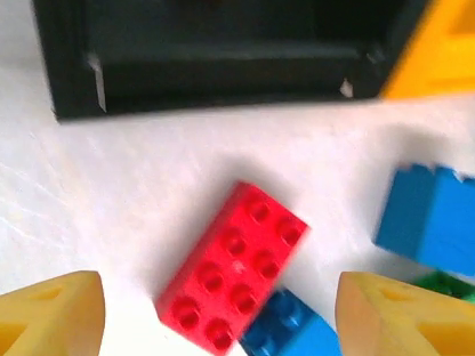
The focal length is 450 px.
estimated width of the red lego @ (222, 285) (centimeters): 3.5
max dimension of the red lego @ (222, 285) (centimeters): 6.3
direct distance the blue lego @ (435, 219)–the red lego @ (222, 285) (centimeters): 9.3
